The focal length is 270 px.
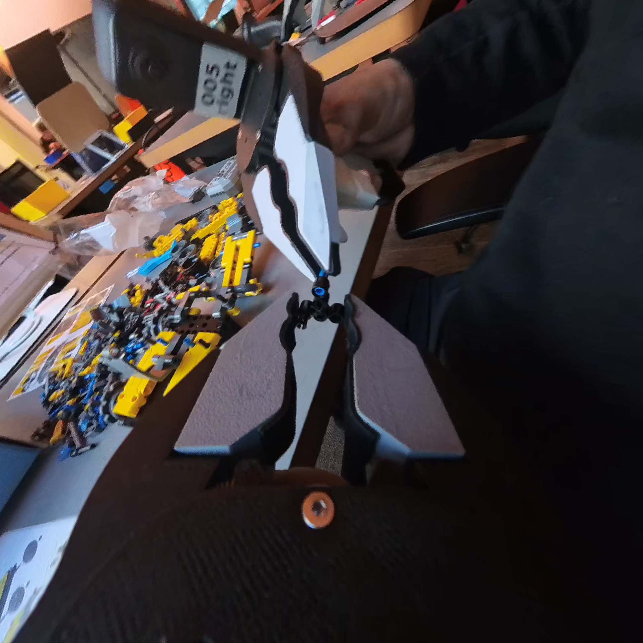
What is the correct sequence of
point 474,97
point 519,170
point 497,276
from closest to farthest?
point 497,276 → point 474,97 → point 519,170

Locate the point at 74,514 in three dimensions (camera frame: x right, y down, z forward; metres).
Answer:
(-0.201, 0.157, 0.219)

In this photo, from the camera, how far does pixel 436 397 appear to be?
3.02 inches

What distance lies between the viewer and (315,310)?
0.133m

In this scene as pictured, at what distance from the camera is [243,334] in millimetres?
101

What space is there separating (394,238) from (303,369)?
1.148 metres

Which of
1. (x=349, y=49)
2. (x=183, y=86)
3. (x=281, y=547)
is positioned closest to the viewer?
(x=281, y=547)

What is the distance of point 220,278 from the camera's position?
0.296 m

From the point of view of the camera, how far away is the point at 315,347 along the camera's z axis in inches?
8.26

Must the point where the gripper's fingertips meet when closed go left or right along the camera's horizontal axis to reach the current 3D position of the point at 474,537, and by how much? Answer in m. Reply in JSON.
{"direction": "right", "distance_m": 0.027}

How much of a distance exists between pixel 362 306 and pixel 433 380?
46 millimetres

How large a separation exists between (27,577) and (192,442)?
0.283 metres

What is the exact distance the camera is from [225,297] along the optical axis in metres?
0.237

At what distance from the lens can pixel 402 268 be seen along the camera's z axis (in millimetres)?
348

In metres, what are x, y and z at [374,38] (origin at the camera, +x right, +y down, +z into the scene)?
(0.078, -0.421, 0.400)

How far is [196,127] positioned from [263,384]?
2.463 ft

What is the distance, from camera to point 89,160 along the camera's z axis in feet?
5.377

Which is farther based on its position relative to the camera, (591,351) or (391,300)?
(391,300)

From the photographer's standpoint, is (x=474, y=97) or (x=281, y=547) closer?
(x=281, y=547)

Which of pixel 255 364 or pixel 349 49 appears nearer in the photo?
pixel 255 364

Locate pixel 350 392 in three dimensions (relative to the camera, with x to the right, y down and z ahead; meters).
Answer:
(0.008, 0.021, 0.078)

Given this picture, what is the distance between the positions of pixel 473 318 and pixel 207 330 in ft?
0.670

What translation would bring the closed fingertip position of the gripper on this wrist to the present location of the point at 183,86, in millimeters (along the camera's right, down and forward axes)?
(-86, -131, 15)

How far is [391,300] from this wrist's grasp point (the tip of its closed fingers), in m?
0.183

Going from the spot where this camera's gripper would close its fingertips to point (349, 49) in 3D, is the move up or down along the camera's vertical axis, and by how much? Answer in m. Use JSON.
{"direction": "up", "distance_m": 0.406}

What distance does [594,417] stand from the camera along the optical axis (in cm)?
8.7

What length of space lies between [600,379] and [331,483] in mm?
95
